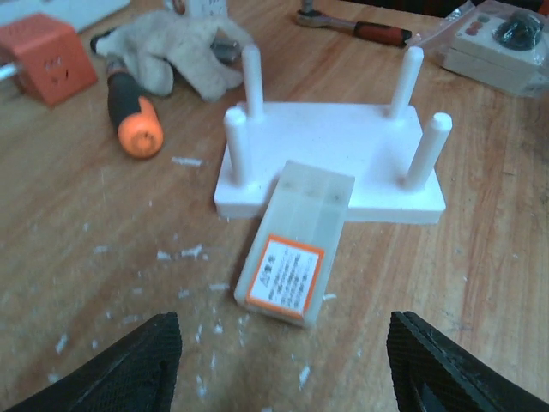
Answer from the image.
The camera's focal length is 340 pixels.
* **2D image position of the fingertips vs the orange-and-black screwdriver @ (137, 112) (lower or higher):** lower
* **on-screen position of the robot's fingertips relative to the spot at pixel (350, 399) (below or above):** above
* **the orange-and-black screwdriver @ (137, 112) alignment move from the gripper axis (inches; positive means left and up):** [4.5, 1.1]
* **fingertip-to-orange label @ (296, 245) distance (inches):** 4.0
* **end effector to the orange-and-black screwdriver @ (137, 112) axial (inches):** 7.6
